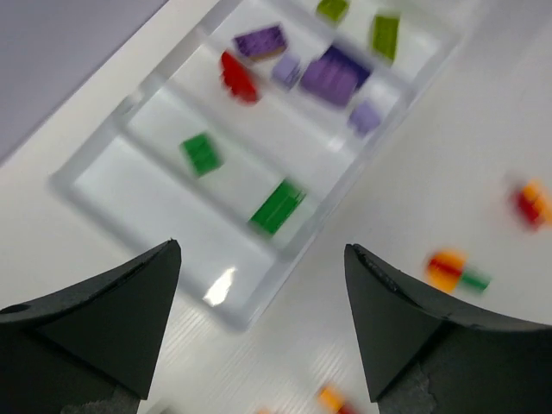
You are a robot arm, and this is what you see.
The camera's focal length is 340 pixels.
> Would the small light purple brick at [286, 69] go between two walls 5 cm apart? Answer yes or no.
yes
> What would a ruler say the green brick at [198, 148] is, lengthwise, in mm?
46 mm
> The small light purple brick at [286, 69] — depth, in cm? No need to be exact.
39 cm
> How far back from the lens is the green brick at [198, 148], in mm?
388 mm
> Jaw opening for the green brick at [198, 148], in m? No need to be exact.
0.03 m
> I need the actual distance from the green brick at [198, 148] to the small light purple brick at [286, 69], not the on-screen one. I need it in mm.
139 mm
